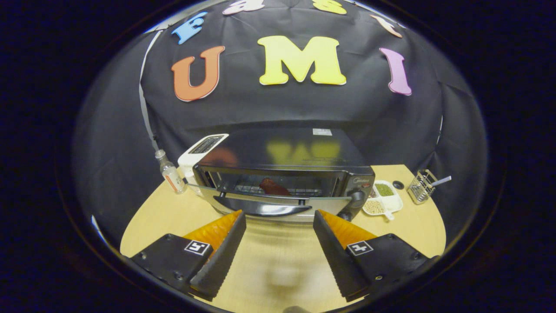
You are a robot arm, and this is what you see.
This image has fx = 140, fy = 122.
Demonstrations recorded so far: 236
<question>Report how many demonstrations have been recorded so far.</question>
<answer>236 demonstrations</answer>
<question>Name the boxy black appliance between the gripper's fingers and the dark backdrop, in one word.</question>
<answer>Oven</answer>
<question>How far away does the toaster oven seen at (282,174) sit from the point where this was shot?</question>
<answer>8.2 in</answer>
<question>Identify whichever of the point at (369,141) and the wooden table seen at (278,261) lies farther from the camera.</question>
<answer>The point at (369,141)</answer>
<question>The door handle seen at (263,210) vs the small bottle seen at (170,173), which is nearer the lens?</question>
<answer>The door handle</answer>
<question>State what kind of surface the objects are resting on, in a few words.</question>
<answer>A light wood-coloured tabletop</answer>
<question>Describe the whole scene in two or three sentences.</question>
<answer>A fisheye view shows a black toaster oven on a light-coloured table, with a small bottle to its left and a green-and-white item and a wire holder to its right. Behind it hangs a dark cloth with colourful letters, including a large U, M and I. Two gripper fingers with orange parts and black-and-white markers reach in from the bottom.</answer>
